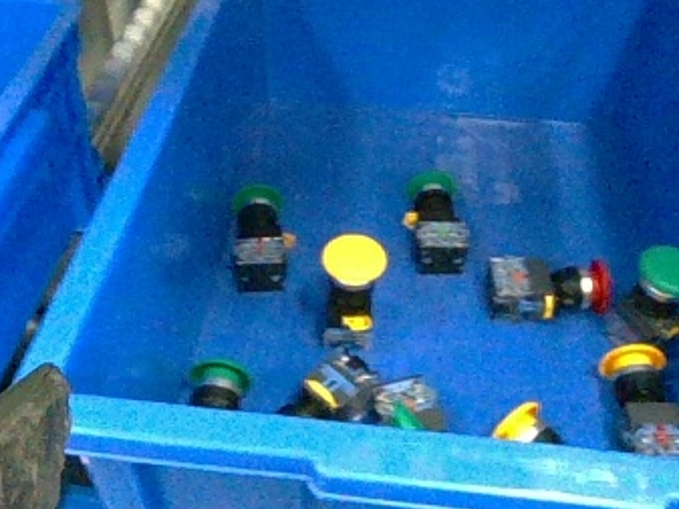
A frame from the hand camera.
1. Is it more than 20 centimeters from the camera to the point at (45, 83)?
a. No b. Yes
b
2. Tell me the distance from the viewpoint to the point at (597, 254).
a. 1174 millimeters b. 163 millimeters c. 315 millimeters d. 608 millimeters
d
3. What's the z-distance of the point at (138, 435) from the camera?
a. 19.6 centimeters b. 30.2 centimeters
b
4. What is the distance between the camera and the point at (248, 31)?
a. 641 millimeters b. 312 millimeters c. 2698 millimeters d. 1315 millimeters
a
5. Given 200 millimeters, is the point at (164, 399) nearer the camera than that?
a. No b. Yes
a
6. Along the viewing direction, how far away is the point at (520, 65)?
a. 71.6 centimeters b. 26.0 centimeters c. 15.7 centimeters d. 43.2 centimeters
a
